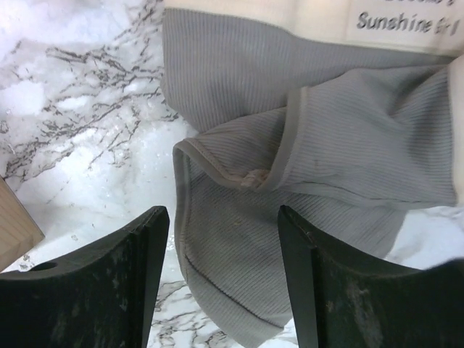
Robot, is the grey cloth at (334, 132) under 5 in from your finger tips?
Yes.
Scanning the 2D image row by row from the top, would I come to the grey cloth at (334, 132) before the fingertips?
Yes.
